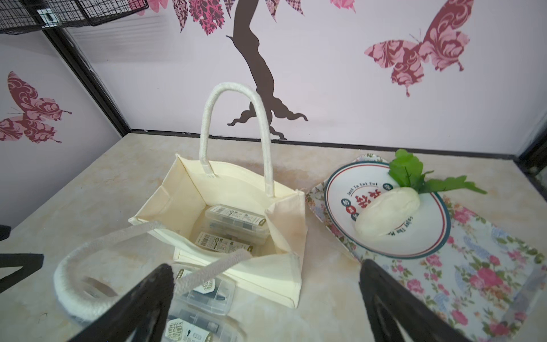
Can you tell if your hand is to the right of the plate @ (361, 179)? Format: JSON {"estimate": false}
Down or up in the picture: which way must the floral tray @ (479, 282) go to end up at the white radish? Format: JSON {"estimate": "up"}
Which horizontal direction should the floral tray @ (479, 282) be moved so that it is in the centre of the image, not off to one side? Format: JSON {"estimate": "left"}
